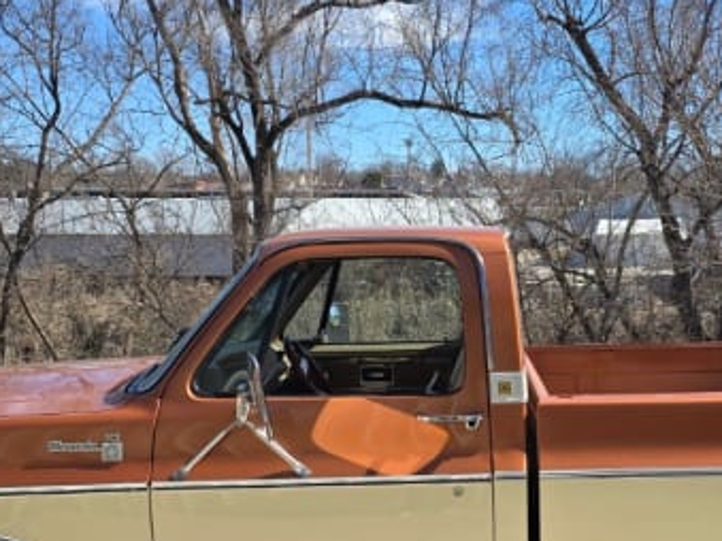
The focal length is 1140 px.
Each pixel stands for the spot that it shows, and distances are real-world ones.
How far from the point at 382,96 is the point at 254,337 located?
1062 cm

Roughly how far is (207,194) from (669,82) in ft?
22.2

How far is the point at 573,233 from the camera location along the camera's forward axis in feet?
39.7

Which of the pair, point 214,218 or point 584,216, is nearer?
point 584,216

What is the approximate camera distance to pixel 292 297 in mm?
4363

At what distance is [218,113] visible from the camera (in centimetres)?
1501

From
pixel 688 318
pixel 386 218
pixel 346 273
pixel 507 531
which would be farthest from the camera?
pixel 386 218

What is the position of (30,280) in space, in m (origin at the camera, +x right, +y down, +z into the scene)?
(-4.25, 0.15, 15.60)

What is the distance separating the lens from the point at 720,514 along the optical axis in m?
3.69

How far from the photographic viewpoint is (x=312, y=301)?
4.70 m

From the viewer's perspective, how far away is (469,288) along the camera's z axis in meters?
3.90

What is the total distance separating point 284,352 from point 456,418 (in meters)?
0.91

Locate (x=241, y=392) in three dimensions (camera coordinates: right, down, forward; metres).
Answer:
(-0.38, 0.40, 3.78)

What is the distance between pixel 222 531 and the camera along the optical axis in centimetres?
384

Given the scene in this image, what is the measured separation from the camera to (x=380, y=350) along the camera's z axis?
508cm

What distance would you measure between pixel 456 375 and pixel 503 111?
915cm

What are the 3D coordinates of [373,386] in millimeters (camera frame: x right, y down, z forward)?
(57, 475, 4653)

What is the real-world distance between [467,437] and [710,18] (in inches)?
334

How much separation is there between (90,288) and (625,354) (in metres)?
11.2

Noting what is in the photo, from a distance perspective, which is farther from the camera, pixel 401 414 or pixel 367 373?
pixel 367 373

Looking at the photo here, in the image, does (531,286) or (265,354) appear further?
(531,286)

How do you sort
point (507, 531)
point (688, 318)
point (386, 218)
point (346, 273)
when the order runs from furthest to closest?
point (386, 218), point (688, 318), point (346, 273), point (507, 531)

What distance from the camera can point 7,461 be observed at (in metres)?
3.91
